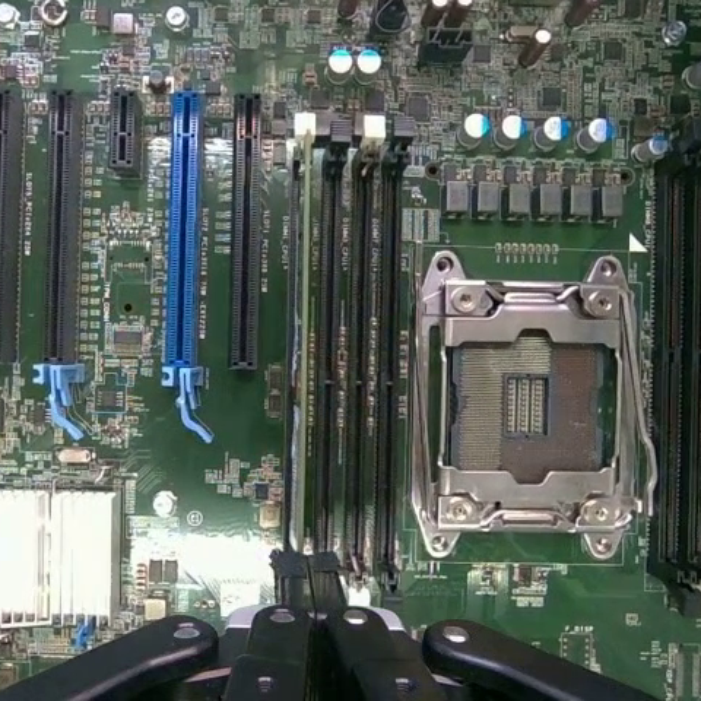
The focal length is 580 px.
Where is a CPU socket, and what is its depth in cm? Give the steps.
Pixel: (530, 434)
Edge pixels: (532, 530), (534, 282)
Span in pixels = √((534 − 532)² + (530 − 282)²) = 248 px
Physical span ≈ 8.3 cm
Distance = focal length × physical span / span in pixels = 580 × 8.3 / 248 = 19.4 cm
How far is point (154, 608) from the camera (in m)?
0.194
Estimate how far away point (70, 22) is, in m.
0.197
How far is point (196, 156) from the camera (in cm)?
19.0
